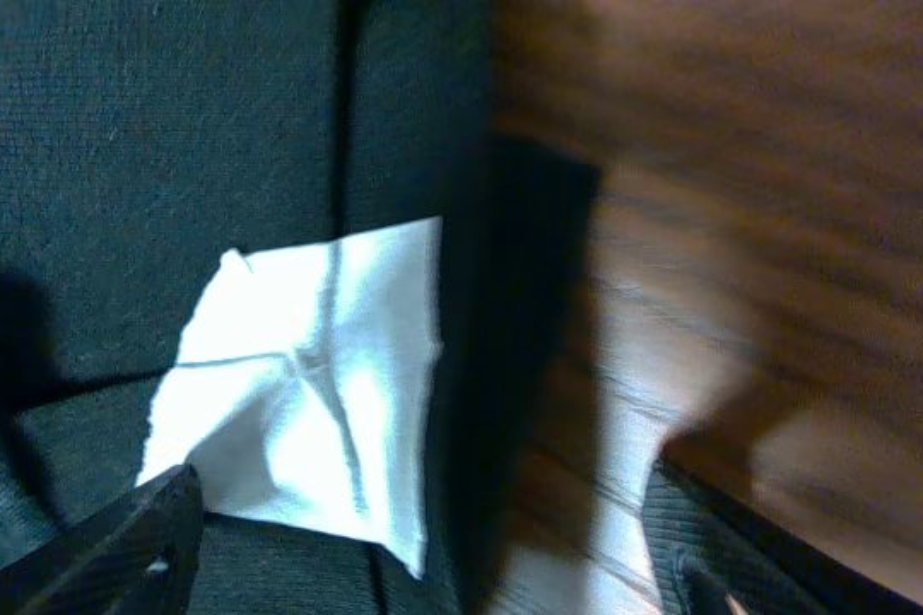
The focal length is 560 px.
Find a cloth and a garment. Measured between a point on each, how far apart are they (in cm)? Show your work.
Cloth: at (289, 407), depth ≈ 8.8 cm
Garment: at (125, 137), depth ≈ 8.3 cm
Difference in the image plane ≈ 4.8 cm
Depth difference = 8.8 - 8.3 = 0.5 cm
Straight-line distance = sqrt(difference in the image plane^2 + depth difference^2) = sqrt(4.8^2 + 0.5^2) = 4.8 cm
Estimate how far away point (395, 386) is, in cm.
8.6
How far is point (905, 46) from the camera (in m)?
0.067
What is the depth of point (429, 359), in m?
0.086
